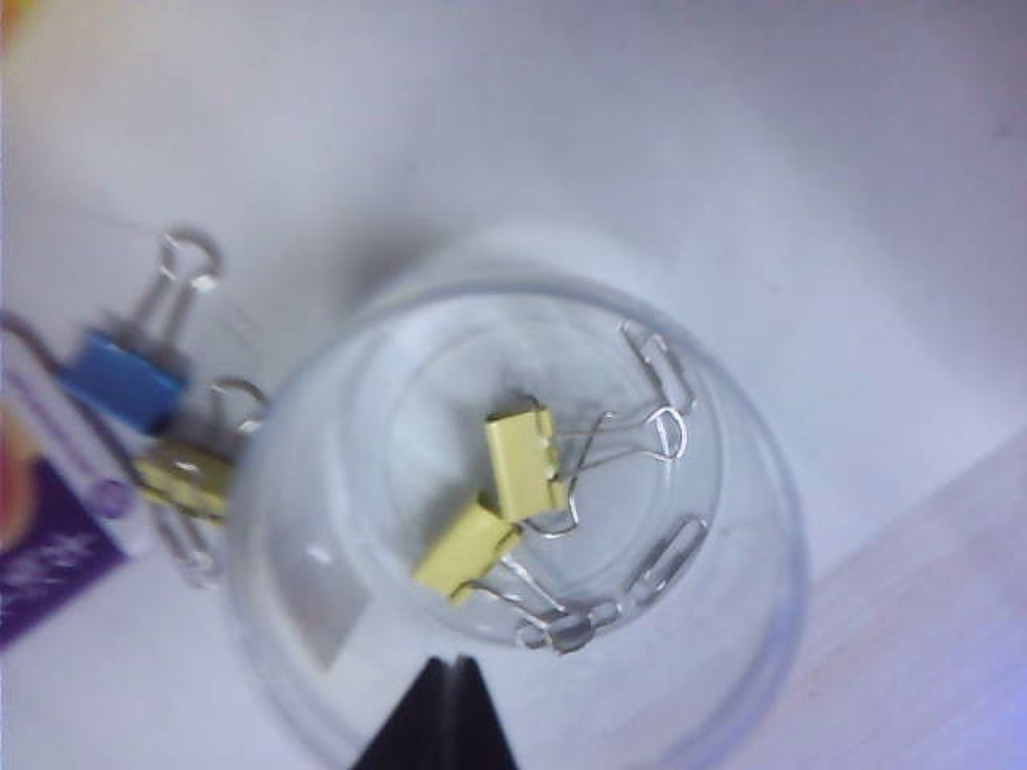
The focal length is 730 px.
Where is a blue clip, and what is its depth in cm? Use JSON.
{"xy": [133, 371], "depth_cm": 18.0}
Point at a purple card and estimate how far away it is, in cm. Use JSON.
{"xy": [47, 530], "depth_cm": 19.0}
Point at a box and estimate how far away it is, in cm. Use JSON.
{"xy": [530, 530], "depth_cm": 18.8}
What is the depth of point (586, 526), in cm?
18.7
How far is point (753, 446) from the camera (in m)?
0.182
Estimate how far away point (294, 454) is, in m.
0.187
